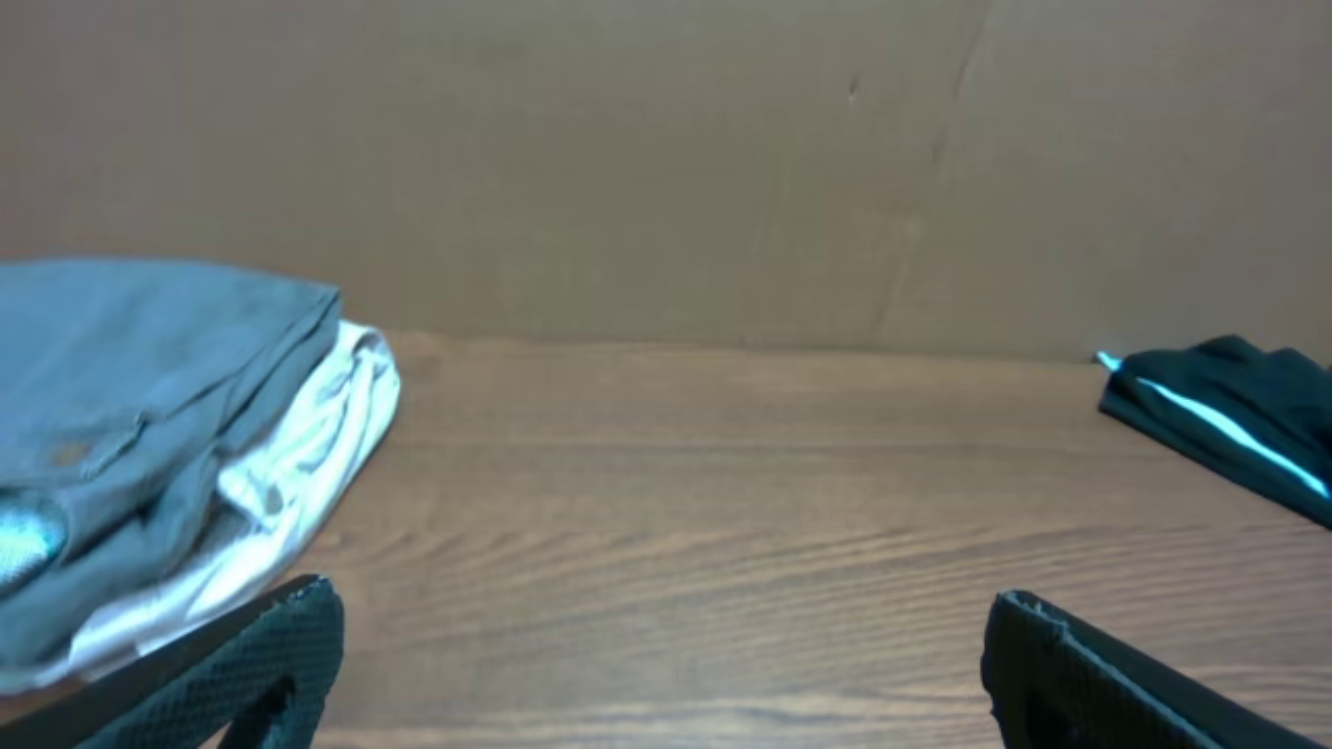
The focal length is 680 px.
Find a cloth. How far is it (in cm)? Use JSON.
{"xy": [284, 481], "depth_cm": 38.7}
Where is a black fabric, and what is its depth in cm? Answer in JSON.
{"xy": [1270, 388], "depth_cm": 67.8}
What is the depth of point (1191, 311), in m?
0.768
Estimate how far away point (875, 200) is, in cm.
61.9
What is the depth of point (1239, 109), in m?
0.633
